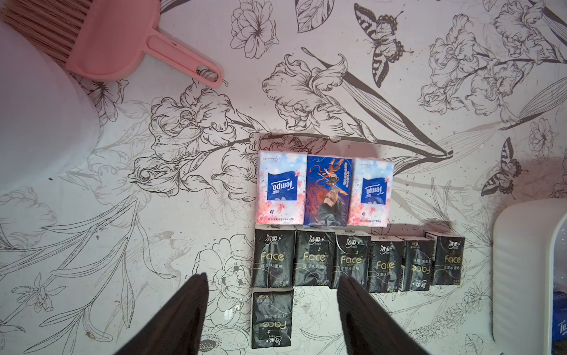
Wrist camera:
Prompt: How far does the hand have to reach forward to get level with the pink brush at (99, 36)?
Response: 167 millimetres.

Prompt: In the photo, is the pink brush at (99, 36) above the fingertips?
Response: Yes.

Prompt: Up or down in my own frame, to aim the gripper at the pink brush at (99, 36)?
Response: Up.

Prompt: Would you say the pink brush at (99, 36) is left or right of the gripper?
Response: Left.

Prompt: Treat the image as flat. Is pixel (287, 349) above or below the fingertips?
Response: Below.

